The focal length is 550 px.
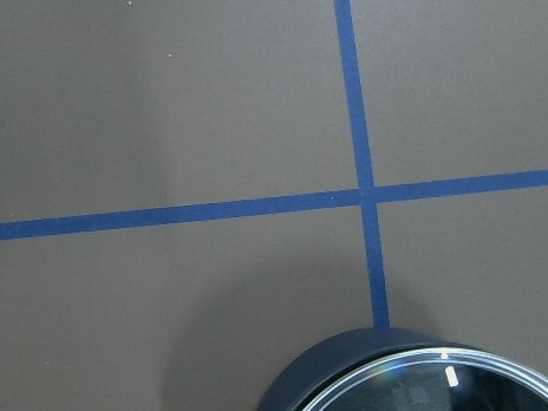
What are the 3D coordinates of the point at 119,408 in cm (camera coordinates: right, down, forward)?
(-9.1, 12.0, 32.2)

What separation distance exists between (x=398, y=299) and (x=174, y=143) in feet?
0.551

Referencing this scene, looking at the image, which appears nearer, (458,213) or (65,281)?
(65,281)

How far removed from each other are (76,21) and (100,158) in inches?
3.36

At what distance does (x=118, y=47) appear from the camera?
1.096ft

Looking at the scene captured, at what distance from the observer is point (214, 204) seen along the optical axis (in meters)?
0.333

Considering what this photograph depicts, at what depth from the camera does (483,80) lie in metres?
0.352

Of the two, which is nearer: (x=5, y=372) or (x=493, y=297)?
(x=5, y=372)

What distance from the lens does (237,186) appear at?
335 millimetres

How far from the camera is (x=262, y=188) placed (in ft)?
1.104

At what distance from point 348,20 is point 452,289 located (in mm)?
180

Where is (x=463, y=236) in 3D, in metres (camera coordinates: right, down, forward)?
(0.118, 0.020, 0.345)

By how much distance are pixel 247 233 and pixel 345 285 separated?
6.8 centimetres

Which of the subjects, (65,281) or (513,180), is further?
(513,180)

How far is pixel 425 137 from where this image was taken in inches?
13.65

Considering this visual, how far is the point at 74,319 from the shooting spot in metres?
0.323

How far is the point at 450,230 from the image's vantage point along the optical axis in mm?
345

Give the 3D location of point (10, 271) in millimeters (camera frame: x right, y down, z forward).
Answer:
(-156, 39, 321)

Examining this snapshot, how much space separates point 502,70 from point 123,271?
0.881 ft

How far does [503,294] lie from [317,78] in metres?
0.178

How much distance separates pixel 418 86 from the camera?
348 mm
